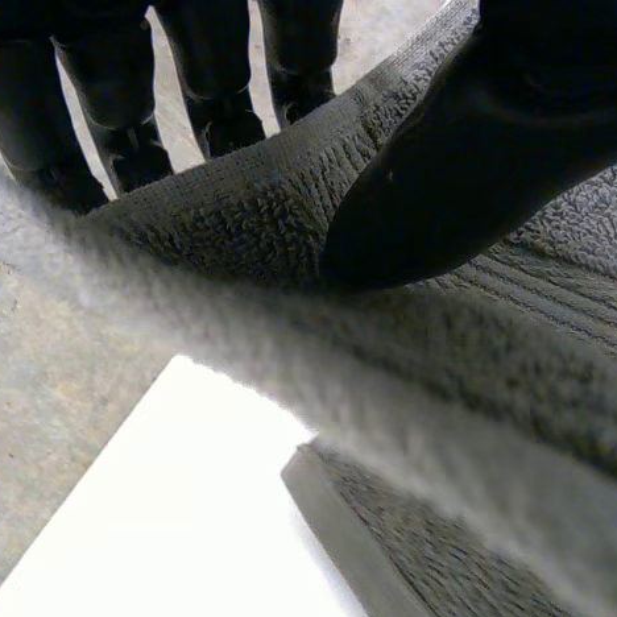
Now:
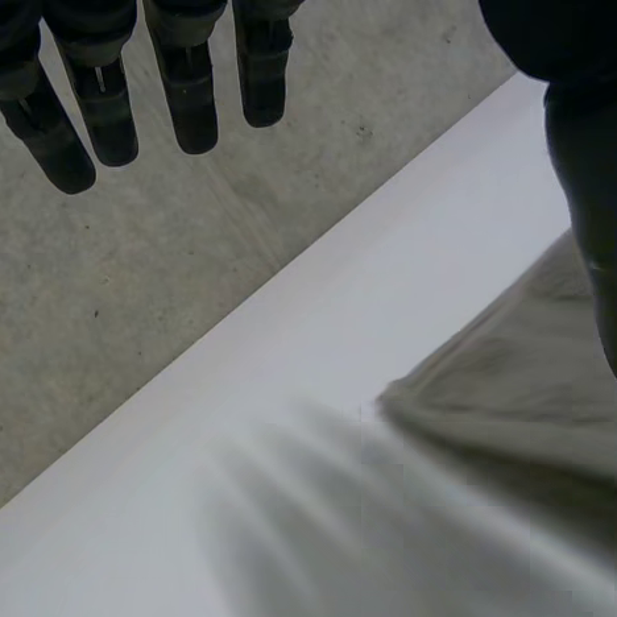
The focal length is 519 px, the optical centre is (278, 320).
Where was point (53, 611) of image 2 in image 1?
out of view
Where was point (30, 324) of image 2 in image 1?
[16, 332]
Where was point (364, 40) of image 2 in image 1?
out of view
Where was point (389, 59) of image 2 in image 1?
out of view
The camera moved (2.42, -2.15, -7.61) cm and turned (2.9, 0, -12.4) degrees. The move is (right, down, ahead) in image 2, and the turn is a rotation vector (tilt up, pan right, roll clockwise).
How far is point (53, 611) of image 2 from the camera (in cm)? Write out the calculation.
In image 1: out of view, so can't triangulate
Depth by eye ~ 33.1 cm
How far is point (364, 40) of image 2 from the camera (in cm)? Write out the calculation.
In image 1: out of view, so can't triangulate
Depth by eye ~ 68.7 cm
